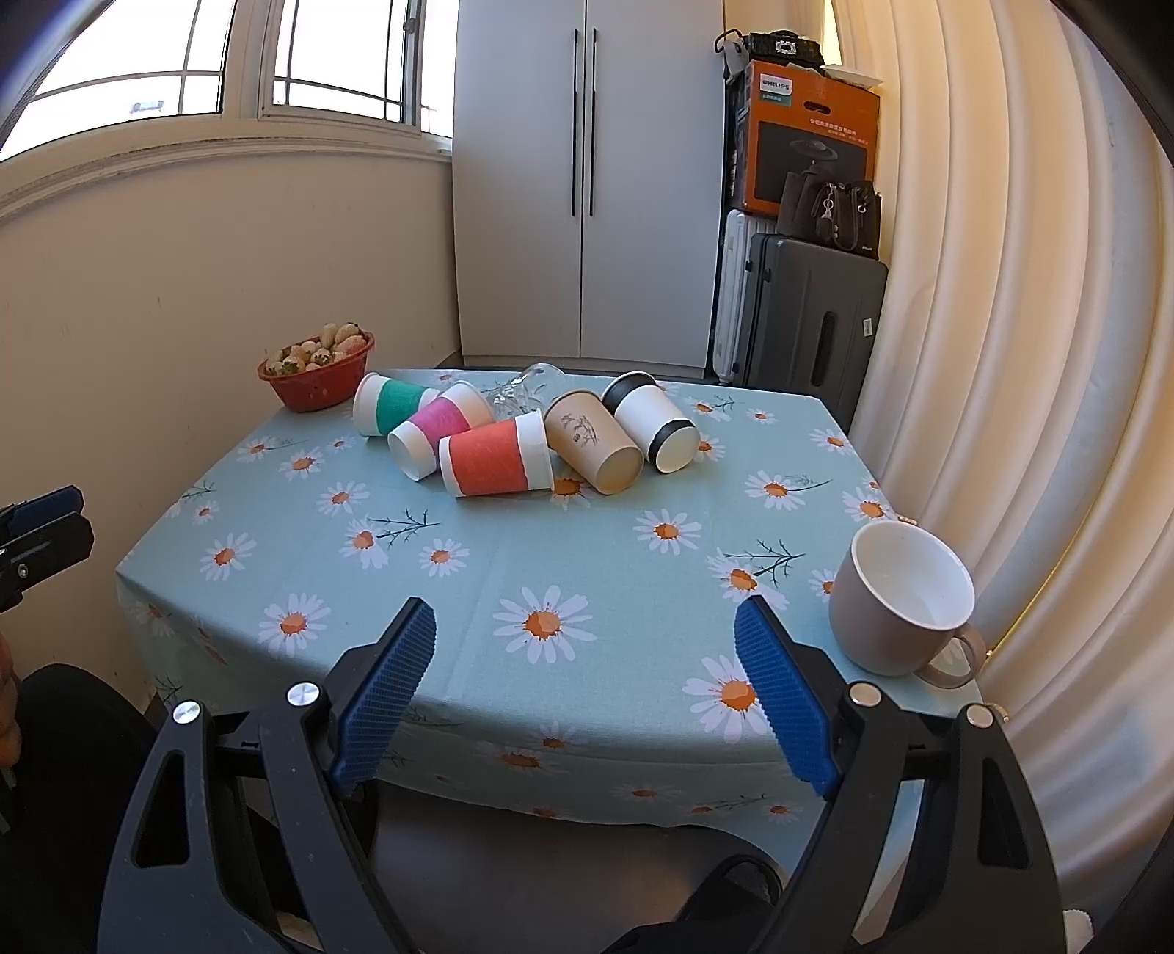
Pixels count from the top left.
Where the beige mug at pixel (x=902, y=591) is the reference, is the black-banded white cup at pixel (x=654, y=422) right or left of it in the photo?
Left

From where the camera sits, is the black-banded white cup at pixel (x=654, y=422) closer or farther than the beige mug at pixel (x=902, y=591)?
Farther

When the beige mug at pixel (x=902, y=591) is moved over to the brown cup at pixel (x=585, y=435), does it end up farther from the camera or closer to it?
Farther

